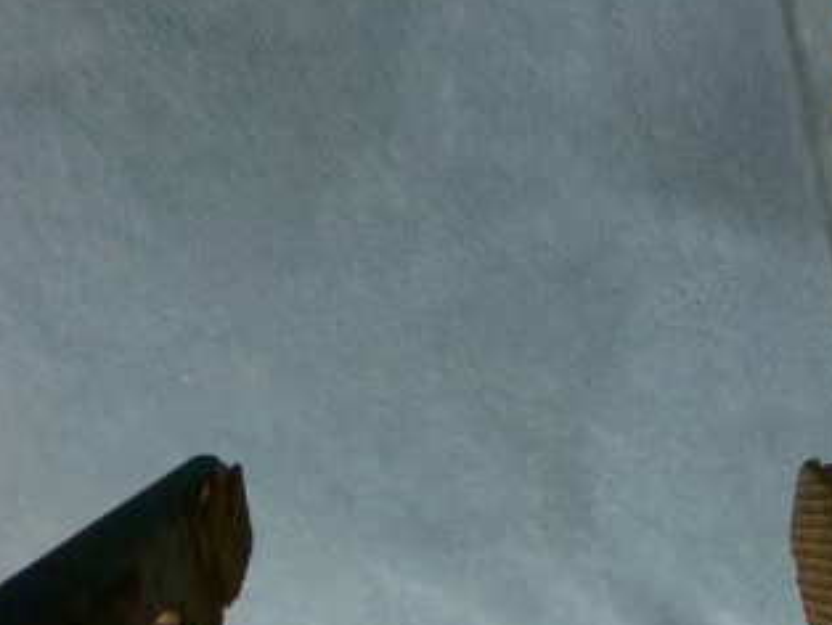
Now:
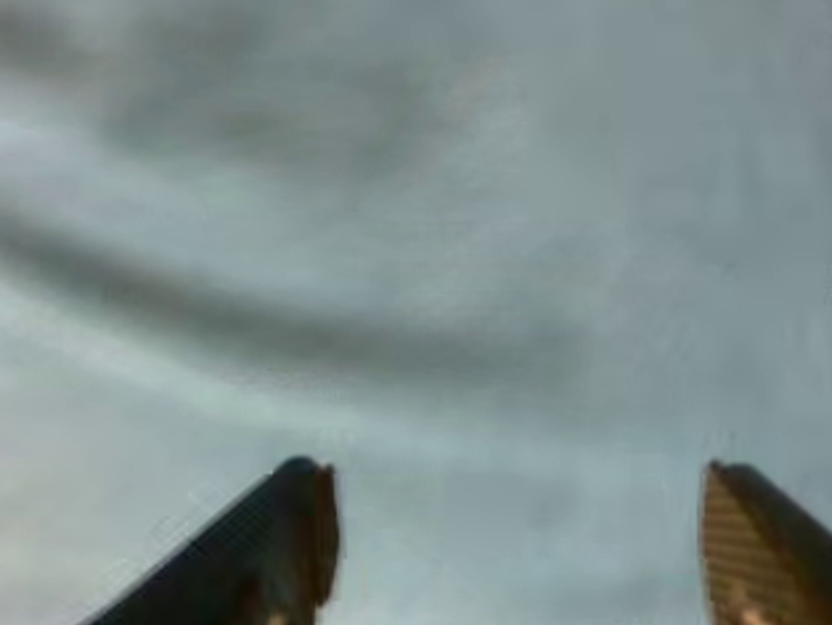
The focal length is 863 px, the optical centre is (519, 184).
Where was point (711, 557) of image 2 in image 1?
on the gripper
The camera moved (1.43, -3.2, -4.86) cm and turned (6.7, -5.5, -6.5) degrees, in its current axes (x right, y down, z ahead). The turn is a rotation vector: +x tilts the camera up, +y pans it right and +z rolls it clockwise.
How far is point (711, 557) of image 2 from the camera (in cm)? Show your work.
In image 1: it moves with the camera, so can't triangulate
Depth by eye ≈ 9.2 cm
